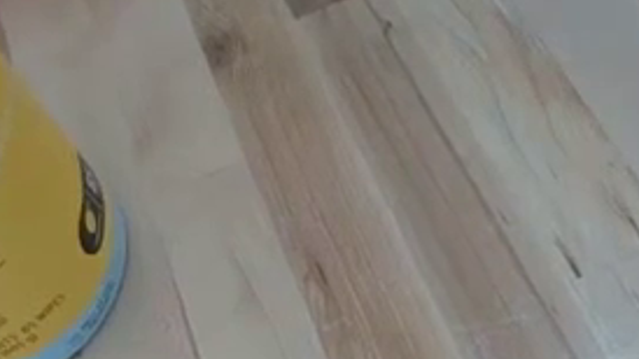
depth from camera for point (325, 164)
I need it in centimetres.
31.0
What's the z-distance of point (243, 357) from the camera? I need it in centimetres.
27.3
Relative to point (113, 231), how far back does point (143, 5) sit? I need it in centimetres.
8.5
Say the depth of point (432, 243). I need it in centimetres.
28.5
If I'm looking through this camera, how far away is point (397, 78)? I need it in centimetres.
32.6
